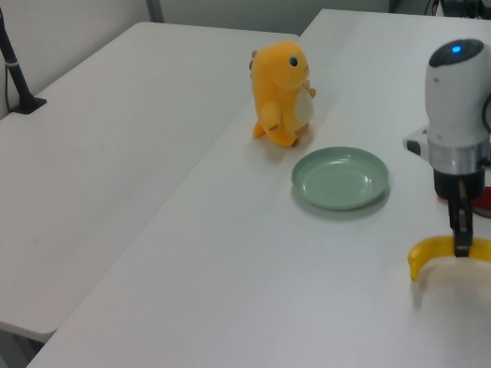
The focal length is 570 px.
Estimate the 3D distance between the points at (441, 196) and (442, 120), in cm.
14.0
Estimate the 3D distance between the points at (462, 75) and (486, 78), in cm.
4.1
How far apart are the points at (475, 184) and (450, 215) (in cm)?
7.5
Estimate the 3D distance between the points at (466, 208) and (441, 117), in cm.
16.3
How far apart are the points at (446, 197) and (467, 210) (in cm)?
3.6
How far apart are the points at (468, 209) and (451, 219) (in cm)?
4.3
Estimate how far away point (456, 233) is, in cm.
84.7
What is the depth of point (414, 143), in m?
0.864
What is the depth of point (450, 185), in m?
0.838
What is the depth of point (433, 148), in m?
0.817
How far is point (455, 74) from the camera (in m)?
0.733
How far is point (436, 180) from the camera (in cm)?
86.0
